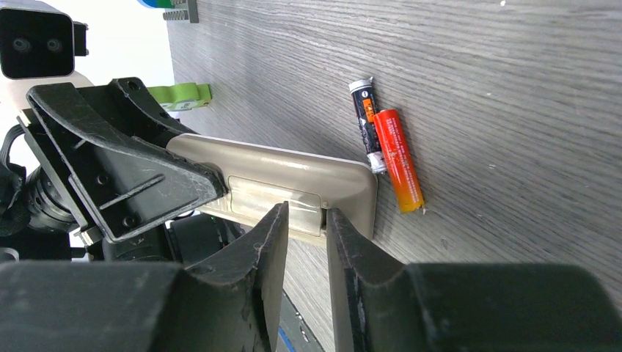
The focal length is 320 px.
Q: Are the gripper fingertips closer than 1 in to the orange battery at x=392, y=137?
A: No
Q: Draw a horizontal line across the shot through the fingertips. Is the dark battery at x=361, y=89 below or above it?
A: Above
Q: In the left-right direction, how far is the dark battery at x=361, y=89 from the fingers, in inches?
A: Right: 1.0 in
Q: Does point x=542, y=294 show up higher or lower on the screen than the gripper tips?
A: Lower
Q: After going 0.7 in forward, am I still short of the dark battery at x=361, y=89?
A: Yes
